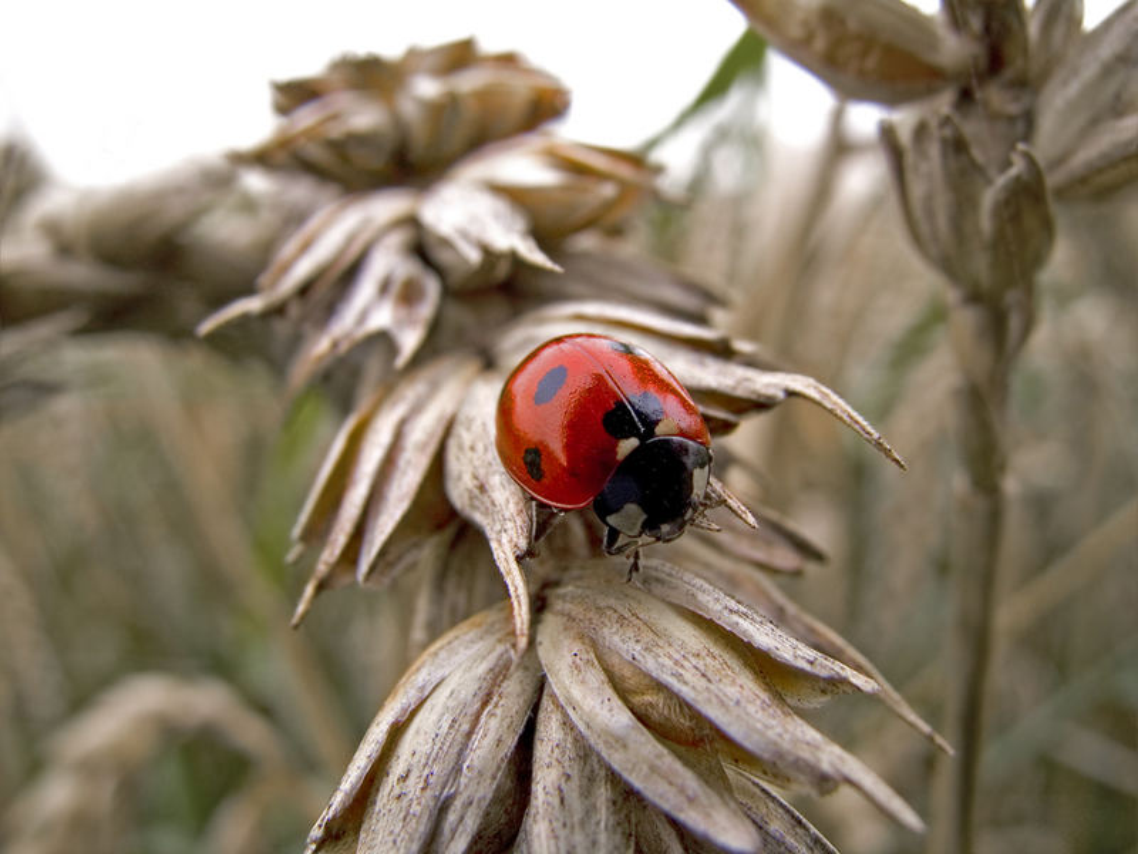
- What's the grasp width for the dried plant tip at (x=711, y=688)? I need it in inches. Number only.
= 0.2
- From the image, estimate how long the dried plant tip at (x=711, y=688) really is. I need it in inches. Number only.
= 0.5
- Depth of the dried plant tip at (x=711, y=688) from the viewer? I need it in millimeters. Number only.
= 43
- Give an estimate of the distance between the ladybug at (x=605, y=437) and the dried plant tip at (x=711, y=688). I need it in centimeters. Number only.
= 1.3
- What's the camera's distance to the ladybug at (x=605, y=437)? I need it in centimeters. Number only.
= 5.4
